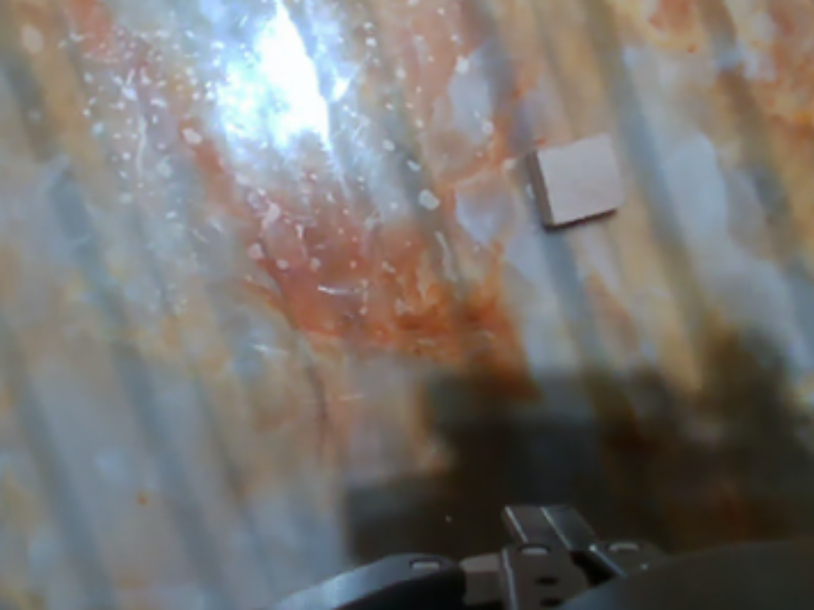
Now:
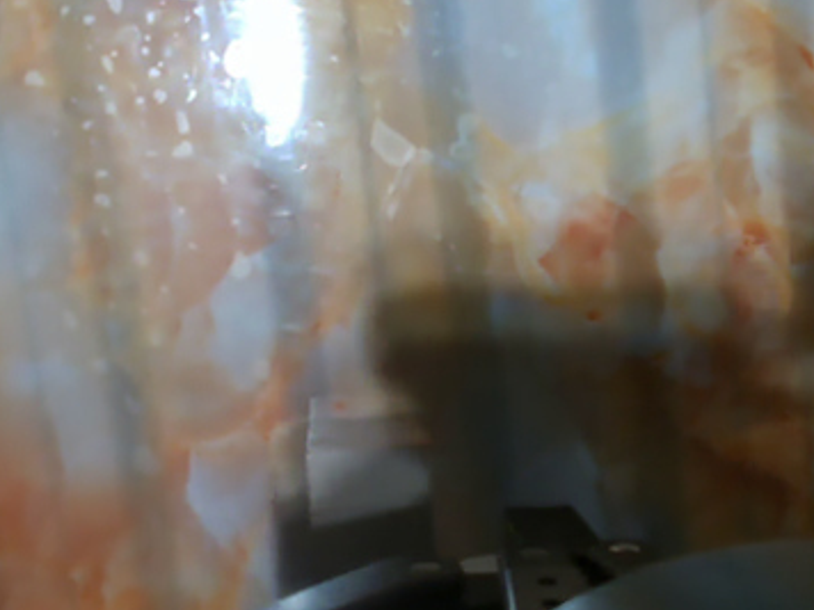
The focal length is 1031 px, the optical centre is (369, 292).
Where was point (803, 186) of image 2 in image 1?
out of view
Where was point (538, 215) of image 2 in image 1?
out of view
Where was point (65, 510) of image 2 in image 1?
[384, 242]
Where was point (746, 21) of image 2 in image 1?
out of view
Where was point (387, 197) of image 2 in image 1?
[545, 2]
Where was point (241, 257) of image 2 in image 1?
[462, 59]
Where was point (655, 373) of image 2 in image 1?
[738, 78]
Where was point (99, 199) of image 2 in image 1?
[369, 41]
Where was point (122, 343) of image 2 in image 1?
[399, 129]
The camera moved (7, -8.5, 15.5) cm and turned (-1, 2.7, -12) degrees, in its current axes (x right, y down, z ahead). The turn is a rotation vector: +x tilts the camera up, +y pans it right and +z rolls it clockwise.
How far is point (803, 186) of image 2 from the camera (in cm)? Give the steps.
Match in image 1: out of view, so can't triangulate
Depth ≈ 27.1 cm
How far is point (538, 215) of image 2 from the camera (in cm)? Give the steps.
Match in image 1: out of view, so can't triangulate
Depth ≈ 26.7 cm
